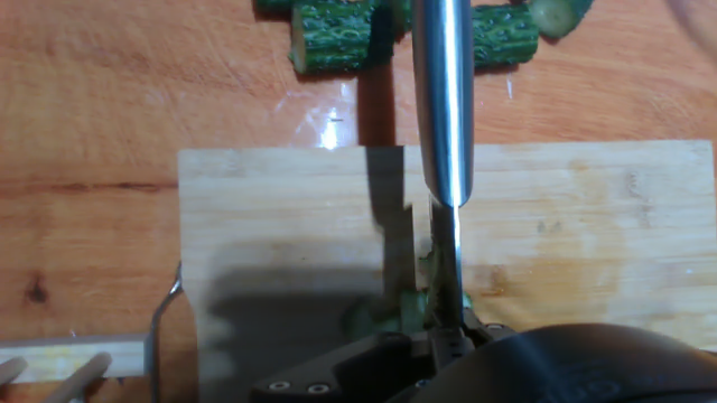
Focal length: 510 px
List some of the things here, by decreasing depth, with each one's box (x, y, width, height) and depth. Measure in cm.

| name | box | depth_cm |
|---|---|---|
| green cucumber piece | [400, 290, 28, 45] | 30.0 |
| green cucumber piece | [341, 297, 60, 44] | 29.6 |
| green cucumber piece | [472, 4, 67, 64] | 29.3 |
| wooden cutting board | [179, 141, 538, 261] | 29.0 |
| green cucumber piece | [290, 0, 104, 74] | 27.6 |

